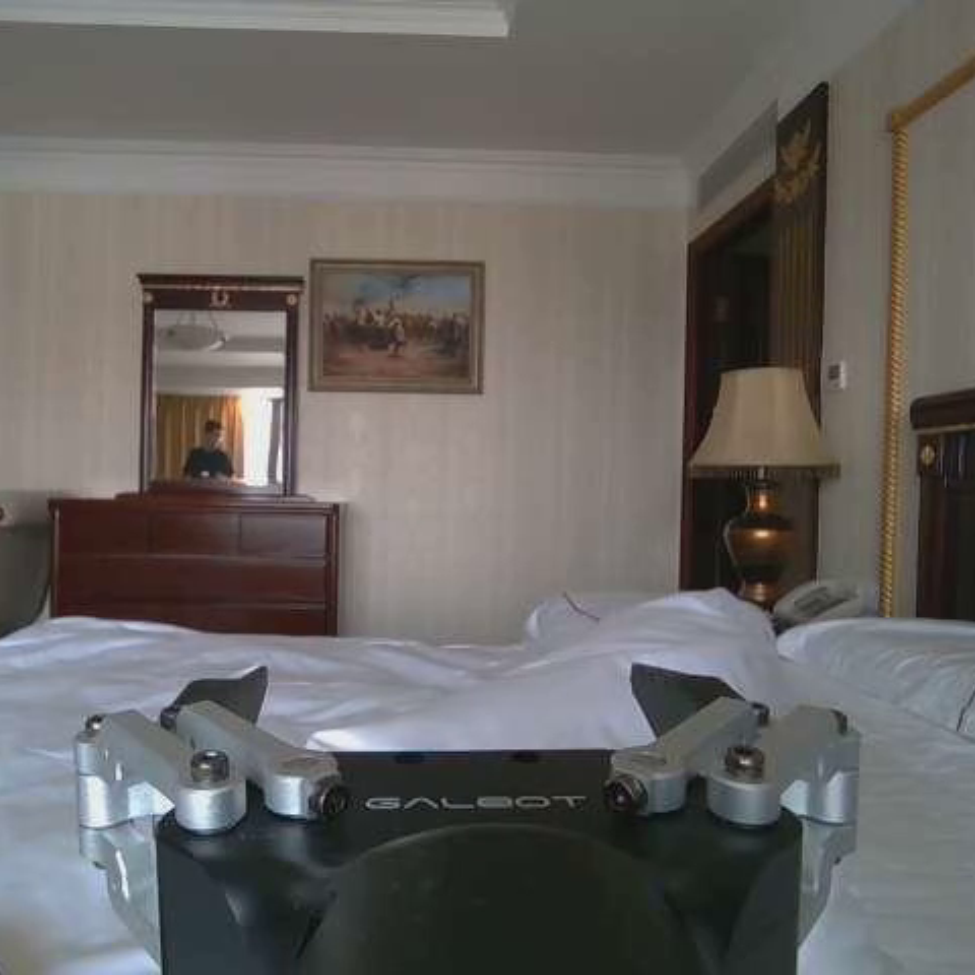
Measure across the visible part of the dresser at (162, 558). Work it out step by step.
Actual span: about 113.0 cm
Edge pixels: (53, 553), (335, 567)
Span in the image = sqrt((335 - 53)^2 + (567 - 553)^2) = 282 px
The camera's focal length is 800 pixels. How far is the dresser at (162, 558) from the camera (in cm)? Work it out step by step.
Depth = focal length * actual span / span in the image = 800 * 113.0 / 282 = 320.6 cm
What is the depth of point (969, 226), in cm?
189.5
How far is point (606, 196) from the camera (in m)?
3.719
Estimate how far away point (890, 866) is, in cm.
80.8
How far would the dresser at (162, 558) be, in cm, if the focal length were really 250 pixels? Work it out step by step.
Depth = focal length * actual span / span in the image = 250 * 113.0 / 282 = 100.2 cm
